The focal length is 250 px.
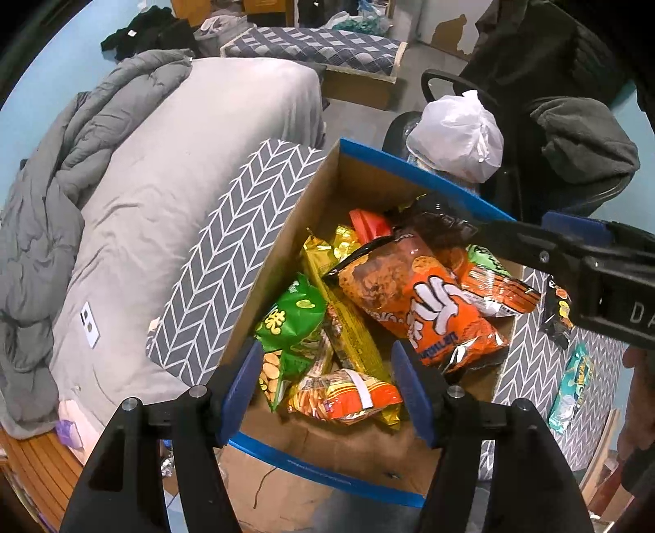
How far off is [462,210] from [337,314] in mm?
163

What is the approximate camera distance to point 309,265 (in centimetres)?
23.6

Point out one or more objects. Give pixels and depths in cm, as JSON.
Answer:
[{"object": "big orange bag", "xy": [414, 303], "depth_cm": 17.7}, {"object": "green bag", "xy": [293, 323], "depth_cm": 21.2}, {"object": "red-orange bag", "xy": [348, 395], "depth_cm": 19.2}]

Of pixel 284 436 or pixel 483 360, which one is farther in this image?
pixel 284 436

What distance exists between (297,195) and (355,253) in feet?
0.512

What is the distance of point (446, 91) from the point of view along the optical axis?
1.335 metres

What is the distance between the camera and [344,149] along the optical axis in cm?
24.2

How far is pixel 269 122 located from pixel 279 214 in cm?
62.0

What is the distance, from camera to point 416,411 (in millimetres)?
81

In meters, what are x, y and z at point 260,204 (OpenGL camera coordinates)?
(-0.091, 0.099, -0.333)

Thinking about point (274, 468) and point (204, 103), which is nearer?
point (204, 103)

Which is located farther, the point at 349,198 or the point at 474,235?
the point at 349,198

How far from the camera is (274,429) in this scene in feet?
0.730

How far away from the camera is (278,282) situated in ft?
0.776

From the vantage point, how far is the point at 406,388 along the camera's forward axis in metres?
0.095

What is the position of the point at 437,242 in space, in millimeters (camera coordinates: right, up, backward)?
(113, 35, -237)

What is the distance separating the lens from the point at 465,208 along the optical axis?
0.235m

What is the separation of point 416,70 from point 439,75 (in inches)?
58.21
